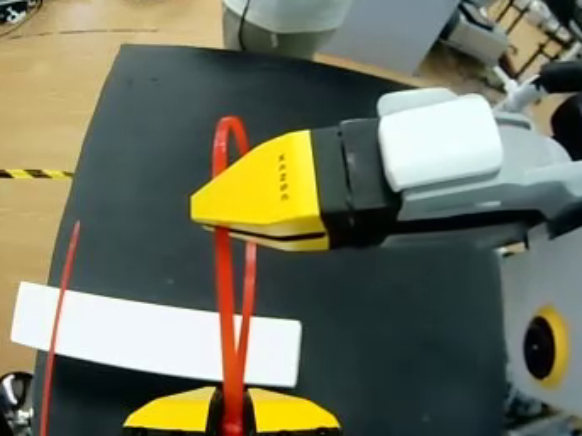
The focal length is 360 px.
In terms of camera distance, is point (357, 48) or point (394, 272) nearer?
point (394, 272)

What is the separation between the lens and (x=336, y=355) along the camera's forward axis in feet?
1.42

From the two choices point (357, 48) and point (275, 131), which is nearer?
point (275, 131)

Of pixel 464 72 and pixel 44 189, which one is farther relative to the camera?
pixel 464 72

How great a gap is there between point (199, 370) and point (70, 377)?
19.5cm

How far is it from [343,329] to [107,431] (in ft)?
1.05

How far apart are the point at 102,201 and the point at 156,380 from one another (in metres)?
0.25

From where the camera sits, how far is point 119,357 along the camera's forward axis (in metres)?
0.27

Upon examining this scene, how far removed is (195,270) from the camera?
0.43m

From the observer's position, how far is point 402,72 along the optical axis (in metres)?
1.84

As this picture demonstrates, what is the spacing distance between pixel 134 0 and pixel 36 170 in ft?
4.00

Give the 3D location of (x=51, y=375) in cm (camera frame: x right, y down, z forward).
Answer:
(-28.2, 19.1, 33.2)

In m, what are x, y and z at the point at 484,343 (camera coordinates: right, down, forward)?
(0.316, 0.192, 0.491)

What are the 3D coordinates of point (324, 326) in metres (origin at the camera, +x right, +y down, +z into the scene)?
(0.046, 0.137, 0.444)

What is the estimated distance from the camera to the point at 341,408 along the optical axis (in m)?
0.41

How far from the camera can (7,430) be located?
55.0 cm

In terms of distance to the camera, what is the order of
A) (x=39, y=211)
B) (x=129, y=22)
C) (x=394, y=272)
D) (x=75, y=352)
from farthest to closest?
(x=129, y=22), (x=39, y=211), (x=394, y=272), (x=75, y=352)

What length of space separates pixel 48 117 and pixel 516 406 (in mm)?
2175

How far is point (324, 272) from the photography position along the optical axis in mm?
470

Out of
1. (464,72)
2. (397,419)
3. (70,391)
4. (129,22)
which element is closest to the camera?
(70,391)

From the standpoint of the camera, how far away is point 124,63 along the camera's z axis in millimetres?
535

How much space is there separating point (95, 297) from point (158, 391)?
0.15 m

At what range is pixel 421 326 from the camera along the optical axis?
47.5cm
